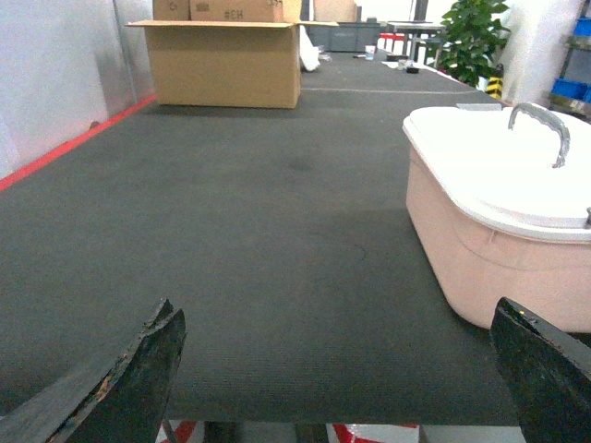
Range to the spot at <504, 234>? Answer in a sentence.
From where the picture was taken, the spot at <504, 234> is about 11.6 inches away.

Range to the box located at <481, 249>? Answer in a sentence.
From where the picture was taken, the box located at <481, 249> is about 12.7 inches away.

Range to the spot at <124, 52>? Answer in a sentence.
From where the picture was taken, the spot at <124, 52> is about 46.3 inches away.

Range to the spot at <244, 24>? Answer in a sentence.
From where the picture was taken, the spot at <244, 24> is about 39.3 inches away.

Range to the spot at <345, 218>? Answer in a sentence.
From where the picture was taken, the spot at <345, 218> is about 22.8 inches away.

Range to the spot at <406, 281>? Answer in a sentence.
From where the picture was taken, the spot at <406, 281> is about 17.6 inches away.

